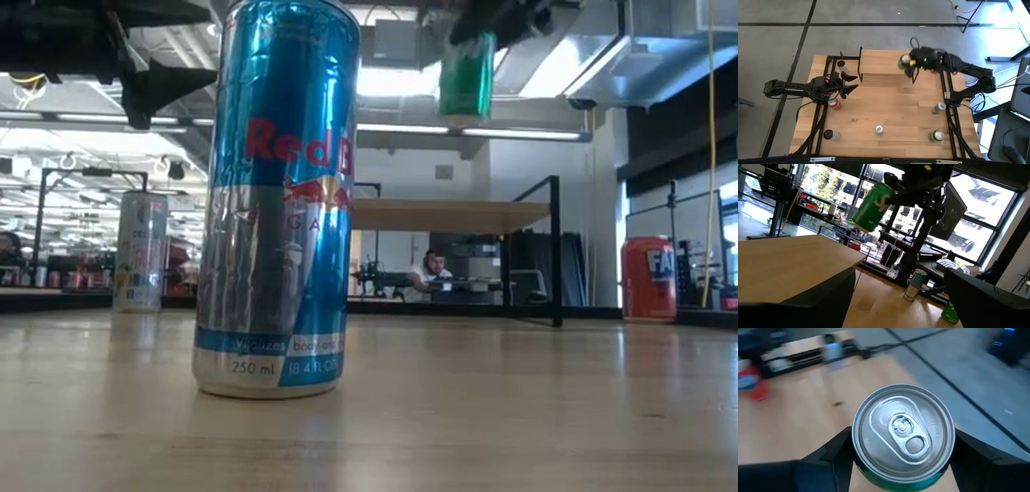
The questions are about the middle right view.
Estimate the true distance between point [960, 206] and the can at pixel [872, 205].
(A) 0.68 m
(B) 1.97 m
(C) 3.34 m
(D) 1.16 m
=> (D) 1.16 m
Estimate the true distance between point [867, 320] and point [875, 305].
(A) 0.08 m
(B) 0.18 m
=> (A) 0.08 m
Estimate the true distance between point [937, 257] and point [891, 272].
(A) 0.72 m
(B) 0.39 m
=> (A) 0.72 m
